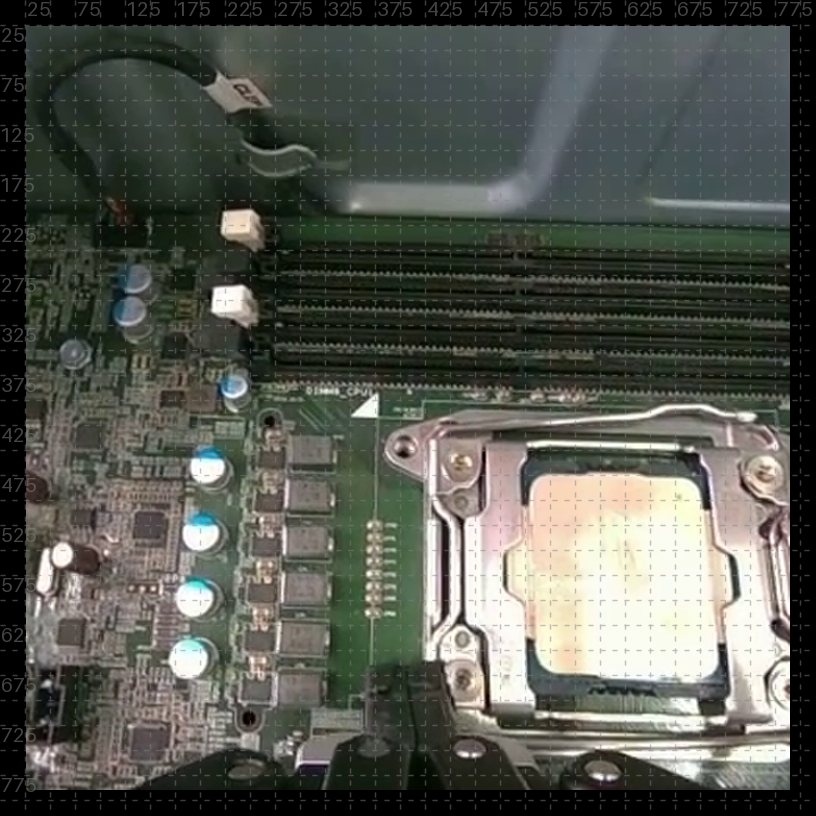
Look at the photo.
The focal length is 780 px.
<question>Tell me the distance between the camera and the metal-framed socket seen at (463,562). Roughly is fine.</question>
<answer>around 169 mm</answer>
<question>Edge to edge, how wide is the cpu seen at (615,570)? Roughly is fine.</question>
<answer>around 44 mm</answer>
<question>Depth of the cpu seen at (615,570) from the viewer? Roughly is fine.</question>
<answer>around 166 mm</answer>
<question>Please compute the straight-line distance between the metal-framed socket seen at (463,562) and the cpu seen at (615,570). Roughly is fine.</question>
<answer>around 32 mm</answer>
